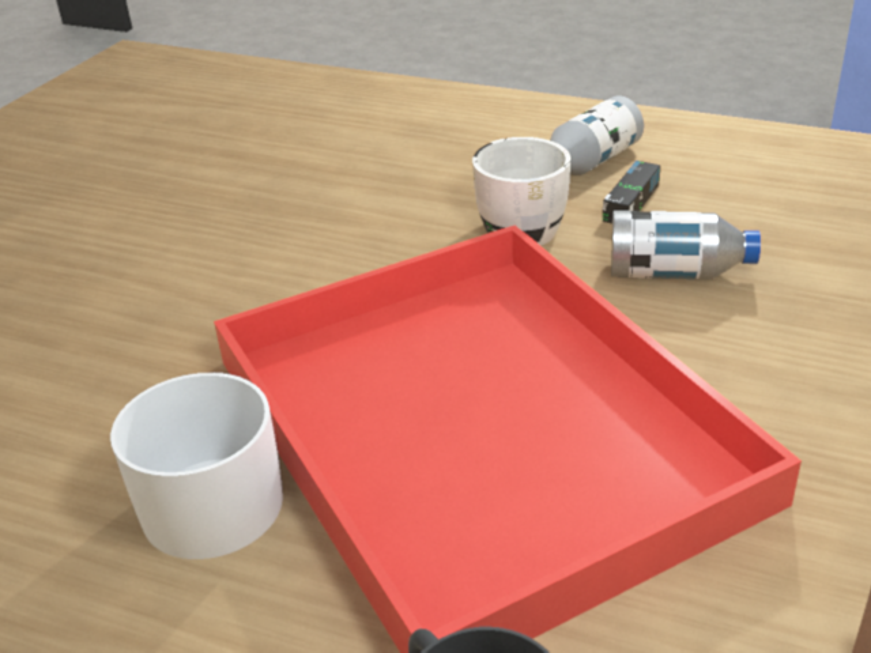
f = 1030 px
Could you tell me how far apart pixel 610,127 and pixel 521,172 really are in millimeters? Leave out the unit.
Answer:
130
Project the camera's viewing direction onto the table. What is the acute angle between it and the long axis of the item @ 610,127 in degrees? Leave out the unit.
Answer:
46
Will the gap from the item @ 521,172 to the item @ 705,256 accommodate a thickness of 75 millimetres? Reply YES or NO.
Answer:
NO.
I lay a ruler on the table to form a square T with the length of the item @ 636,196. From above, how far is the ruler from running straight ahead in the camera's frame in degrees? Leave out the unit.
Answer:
61
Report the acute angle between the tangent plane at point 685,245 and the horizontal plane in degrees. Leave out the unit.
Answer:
58
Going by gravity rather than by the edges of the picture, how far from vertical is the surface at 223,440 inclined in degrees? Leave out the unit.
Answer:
3
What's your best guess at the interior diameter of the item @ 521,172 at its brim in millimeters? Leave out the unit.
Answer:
84
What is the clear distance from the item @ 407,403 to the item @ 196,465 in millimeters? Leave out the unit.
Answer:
8
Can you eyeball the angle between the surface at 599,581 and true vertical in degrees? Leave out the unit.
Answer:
0
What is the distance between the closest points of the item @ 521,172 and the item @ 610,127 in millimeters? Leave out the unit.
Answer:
40
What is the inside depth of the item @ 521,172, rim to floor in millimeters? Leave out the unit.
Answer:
74
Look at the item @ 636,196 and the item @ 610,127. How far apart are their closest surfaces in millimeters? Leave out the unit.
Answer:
33
